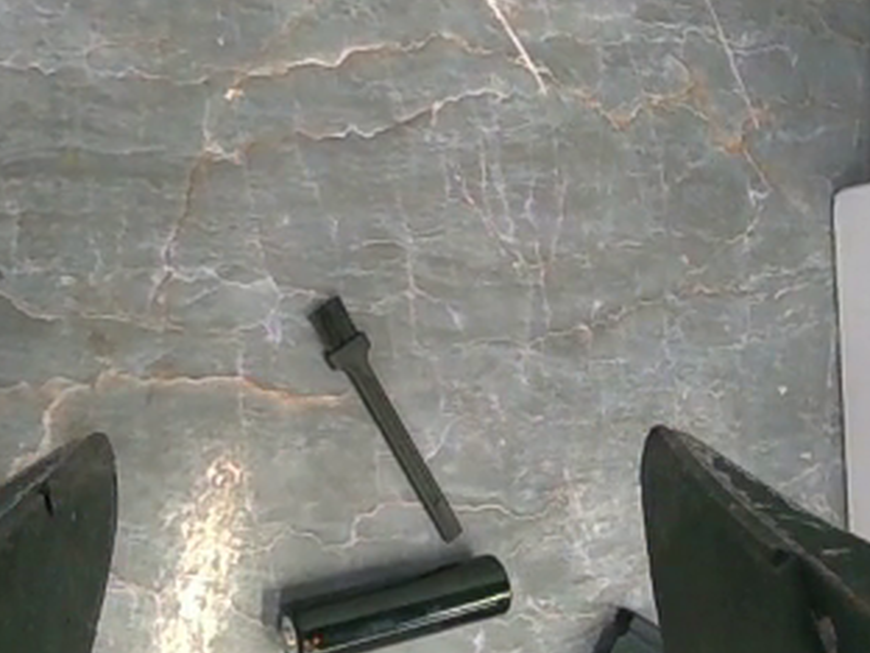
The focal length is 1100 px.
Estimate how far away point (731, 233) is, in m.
0.375
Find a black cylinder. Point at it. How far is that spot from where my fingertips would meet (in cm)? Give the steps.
Where the fingertips would meet: at (376, 461), depth ≈ 14.9 cm
Black cylinder: at (352, 620), depth ≈ 29.7 cm
Forward = object depth − fingertip depth = 29.7 − 14.9 = 14.8 cm
Right of the fingertips ≈ -0.8 cm
Down from the fingertips ≈ 6.2 cm
Straight-line distance = √(forward² + right² + down²) = √(14.8² + (-0.8)² + 6.2²) = 16.1 cm
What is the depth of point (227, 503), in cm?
29.5
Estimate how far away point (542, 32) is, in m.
0.341
